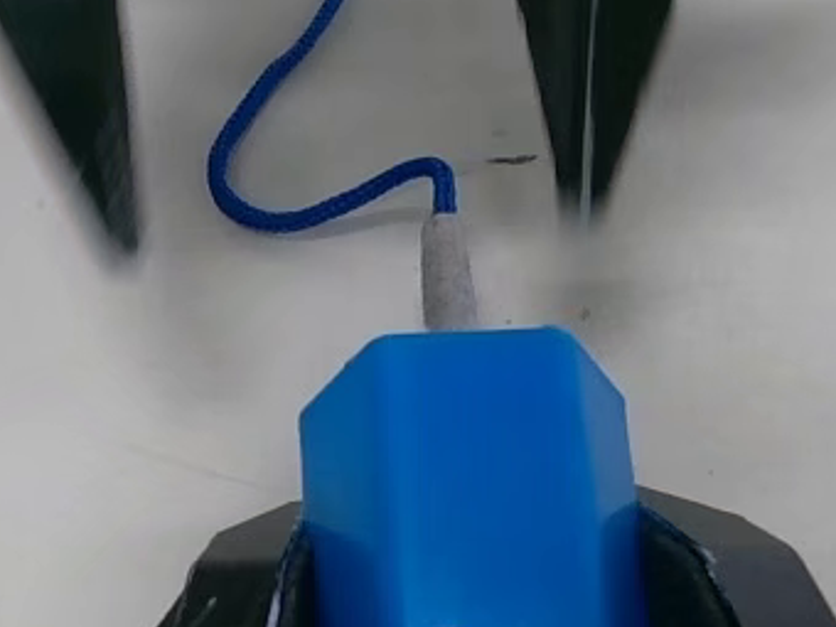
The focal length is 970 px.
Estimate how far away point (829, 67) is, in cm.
12.7
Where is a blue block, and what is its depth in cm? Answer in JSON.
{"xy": [468, 480], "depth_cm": 7.7}
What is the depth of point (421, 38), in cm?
13.3
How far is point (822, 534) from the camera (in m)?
0.10
